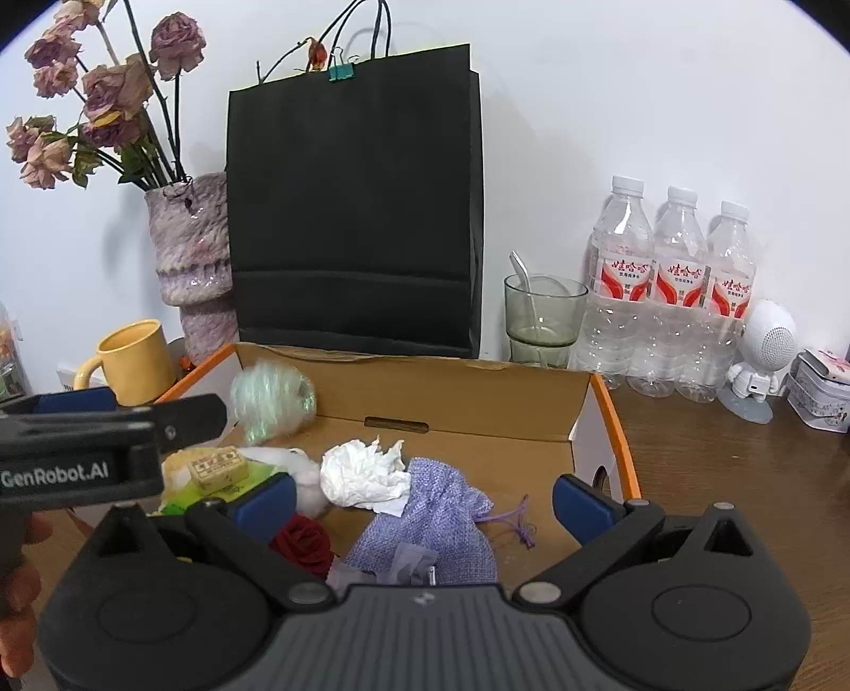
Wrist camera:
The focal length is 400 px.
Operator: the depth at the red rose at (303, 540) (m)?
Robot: The red rose at (303, 540) sits about 0.196 metres away.
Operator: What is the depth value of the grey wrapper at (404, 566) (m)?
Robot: That's 0.206 metres.
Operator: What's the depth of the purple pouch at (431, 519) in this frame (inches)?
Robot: It's about 9.1 inches away.
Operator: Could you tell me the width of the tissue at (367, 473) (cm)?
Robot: Around 6.0 centimetres across.
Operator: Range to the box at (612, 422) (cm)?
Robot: Approximately 23.5 centimetres.
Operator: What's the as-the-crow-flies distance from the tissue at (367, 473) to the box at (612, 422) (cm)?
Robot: Approximately 16.1 centimetres.
